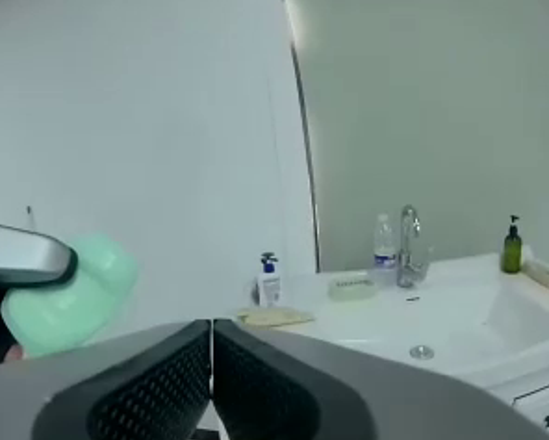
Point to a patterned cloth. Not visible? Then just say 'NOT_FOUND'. NOT_FOUND
For this image, determine the depth of pixel (58, 323). Report lengths in mm. Around 118 millimetres
